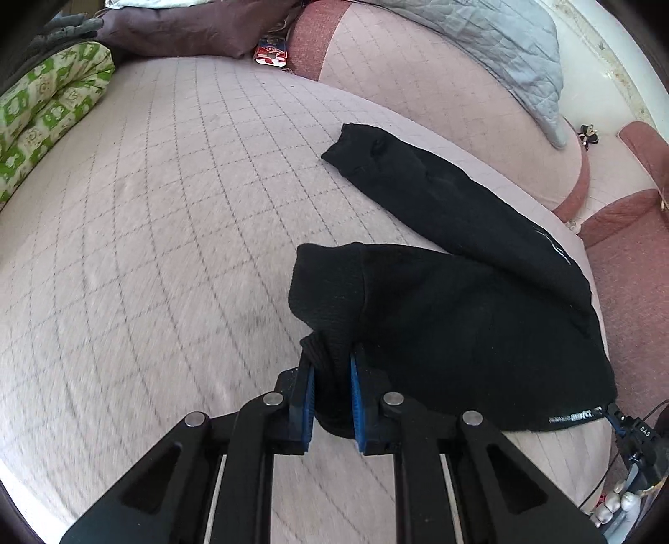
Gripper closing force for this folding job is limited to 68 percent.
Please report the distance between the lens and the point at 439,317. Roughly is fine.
about 19 cm
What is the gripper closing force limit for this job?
The gripper closing force is limited to 68 percent.
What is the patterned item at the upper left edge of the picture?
It is a folded green and white patterned cloth.
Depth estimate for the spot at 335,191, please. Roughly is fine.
about 26 cm
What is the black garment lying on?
A pale quilted cover
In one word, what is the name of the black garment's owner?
Unknown; the photo can't tell me that.
